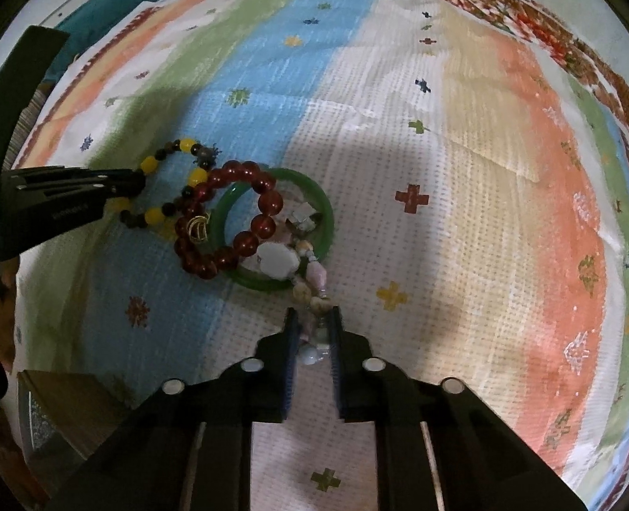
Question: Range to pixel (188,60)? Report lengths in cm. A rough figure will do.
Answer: 20 cm

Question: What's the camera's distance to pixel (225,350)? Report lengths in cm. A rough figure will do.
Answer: 13 cm

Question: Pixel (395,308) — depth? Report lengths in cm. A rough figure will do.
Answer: 13 cm

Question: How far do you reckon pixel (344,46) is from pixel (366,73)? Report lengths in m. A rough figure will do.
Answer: 0.06 m

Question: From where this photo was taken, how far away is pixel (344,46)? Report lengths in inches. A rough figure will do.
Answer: 8 in

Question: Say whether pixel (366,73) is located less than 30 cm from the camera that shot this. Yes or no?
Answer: Yes

